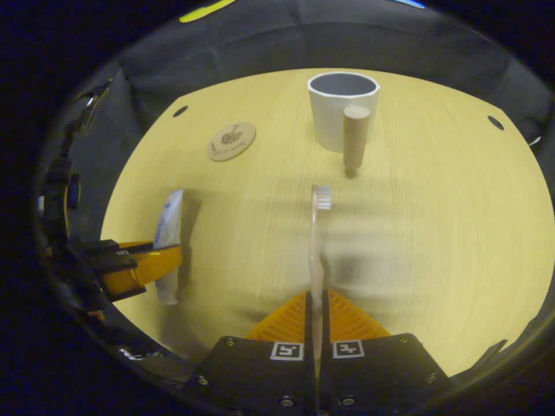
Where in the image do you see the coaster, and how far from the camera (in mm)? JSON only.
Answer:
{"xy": [232, 140], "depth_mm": 288}

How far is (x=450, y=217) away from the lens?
150 millimetres

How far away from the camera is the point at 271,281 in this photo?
0.188m

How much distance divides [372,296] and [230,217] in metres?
0.196

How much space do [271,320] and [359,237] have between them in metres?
0.131

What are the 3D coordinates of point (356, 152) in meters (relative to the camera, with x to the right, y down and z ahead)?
(0.073, -0.062, 0.160)

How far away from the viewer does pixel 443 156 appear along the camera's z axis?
0.177 meters

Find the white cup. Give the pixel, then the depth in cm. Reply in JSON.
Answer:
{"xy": [338, 108], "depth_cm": 15.1}

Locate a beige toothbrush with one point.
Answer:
(316,274)

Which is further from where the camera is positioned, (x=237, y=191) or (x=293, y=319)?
(x=237, y=191)

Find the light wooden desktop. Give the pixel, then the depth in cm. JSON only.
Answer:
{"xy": [436, 231], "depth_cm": 15.1}

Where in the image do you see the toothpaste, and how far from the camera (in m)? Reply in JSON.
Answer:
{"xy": [166, 231], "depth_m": 0.193}

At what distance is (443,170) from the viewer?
0.172 metres

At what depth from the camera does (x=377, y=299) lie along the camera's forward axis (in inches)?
5.81

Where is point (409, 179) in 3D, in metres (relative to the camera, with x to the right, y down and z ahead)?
(0.159, -0.041, 0.185)

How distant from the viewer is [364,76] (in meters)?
0.148

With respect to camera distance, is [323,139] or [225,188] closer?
[323,139]

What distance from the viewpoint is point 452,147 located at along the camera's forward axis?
0.578 ft

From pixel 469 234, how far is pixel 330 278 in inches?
7.37

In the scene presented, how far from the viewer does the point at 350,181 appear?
20.7cm

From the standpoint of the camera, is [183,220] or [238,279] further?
[183,220]

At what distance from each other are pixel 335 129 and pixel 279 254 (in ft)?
0.560
